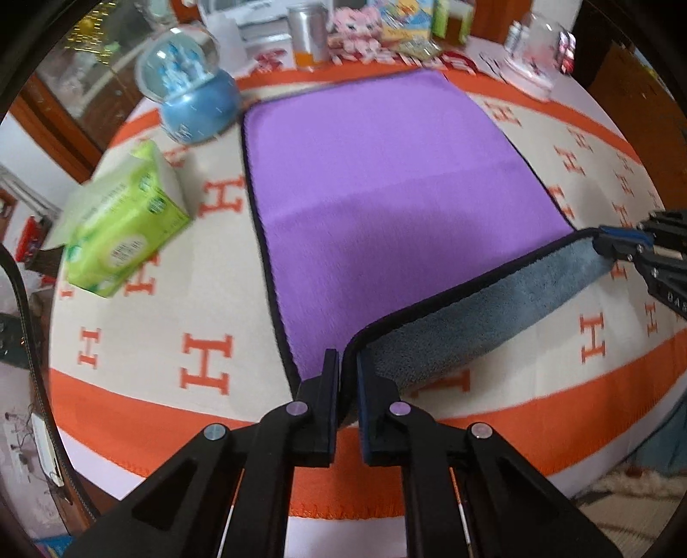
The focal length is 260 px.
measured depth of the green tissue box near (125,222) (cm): 16
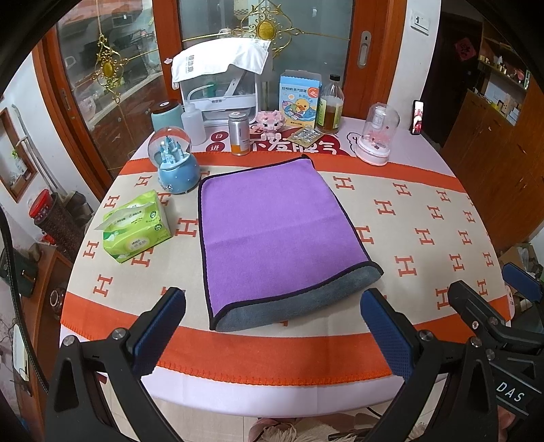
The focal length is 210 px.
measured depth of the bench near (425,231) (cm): 40
